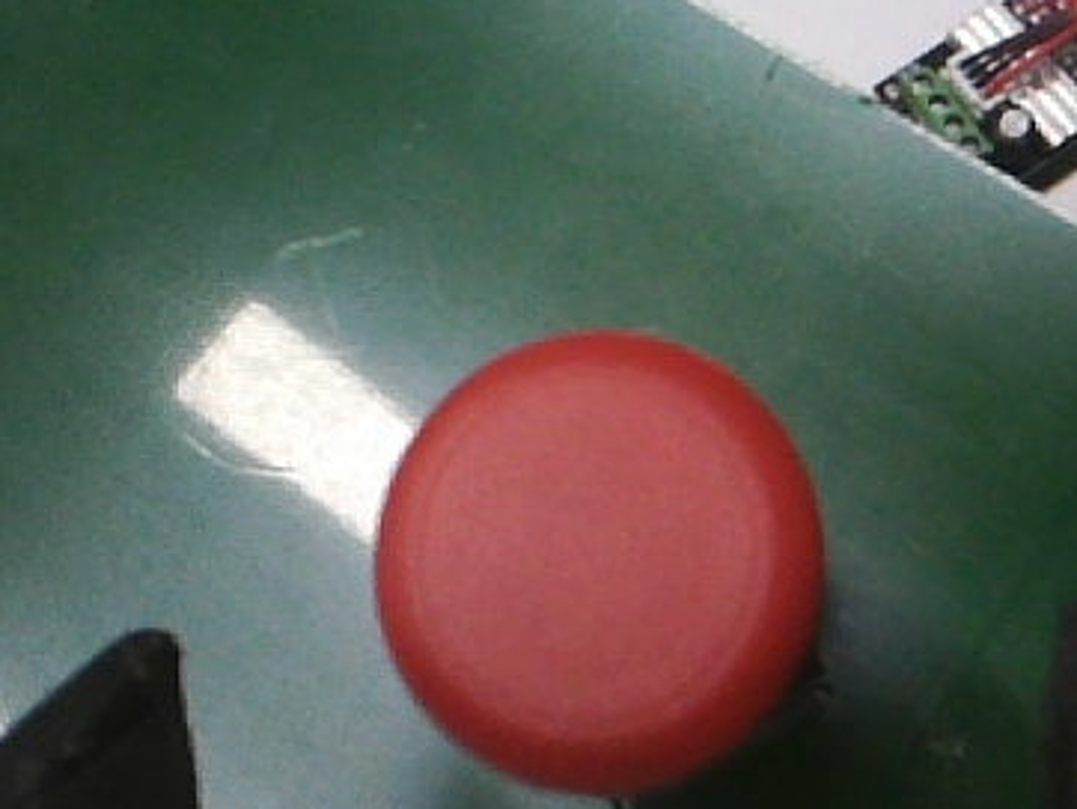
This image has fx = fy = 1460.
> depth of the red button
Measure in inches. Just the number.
4.9
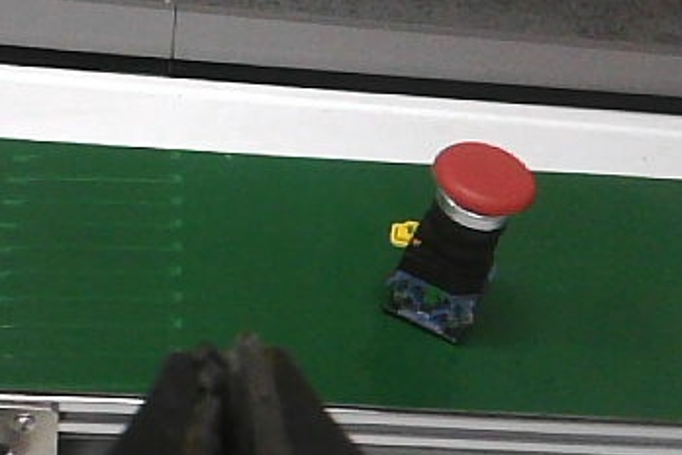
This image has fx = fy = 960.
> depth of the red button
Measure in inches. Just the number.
14.1
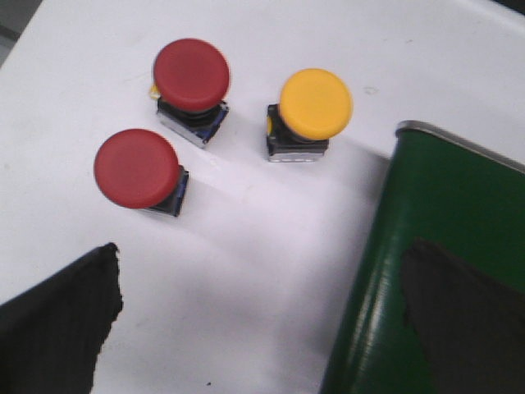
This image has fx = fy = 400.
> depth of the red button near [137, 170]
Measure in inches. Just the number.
7.3
